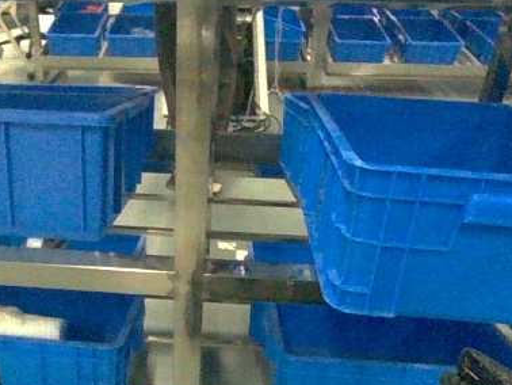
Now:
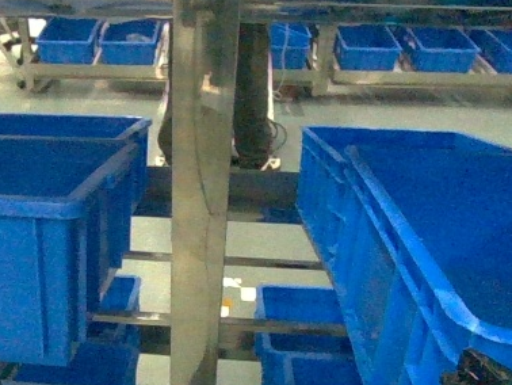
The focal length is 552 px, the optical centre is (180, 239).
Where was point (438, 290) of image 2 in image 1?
[344, 151]
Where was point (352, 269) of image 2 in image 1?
[310, 182]
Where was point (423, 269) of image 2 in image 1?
[338, 144]
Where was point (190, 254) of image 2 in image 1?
[187, 136]
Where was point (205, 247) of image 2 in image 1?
[197, 131]
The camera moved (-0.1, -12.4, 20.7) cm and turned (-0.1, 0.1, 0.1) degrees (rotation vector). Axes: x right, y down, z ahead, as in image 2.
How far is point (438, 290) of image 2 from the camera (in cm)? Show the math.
Same point in image 1: (344, 151)
Lens distortion: small
Corrected for the turn = (344, 151) rotated by (0.1, -0.1, -0.1) degrees = (343, 150)
Shift in y = 150 - 290 = -140 px
Pixels from centre = 150 - 239 = -89 px
Depth = (focal length * move down - pixels from centre * move ahead) / shift = (552 * (-12.4) - (-89) * 20.7) / (-140) = (-6844.8 - (-1842.3)) / (-140) = -5002.5 / (-140) = 35.7 cm
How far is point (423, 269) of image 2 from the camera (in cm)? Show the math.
Same point in image 1: (338, 144)
Lens distortion: small
Corrected for the turn = (338, 144) rotated by (0.1, -0.1, -0.1) degrees = (337, 143)
Shift in y = 143 - 269 = -126 px
Pixels from centre = 143 - 239 = -96 px
Depth = (focal length * move down - pixels from centre * move ahead) / shift = (552 * (-12.4) - (-96) * 20.7) / (-126) = (-6844.8 - (-1987.2)) / (-126) = -4857.6 / (-126) = 38.6 cm
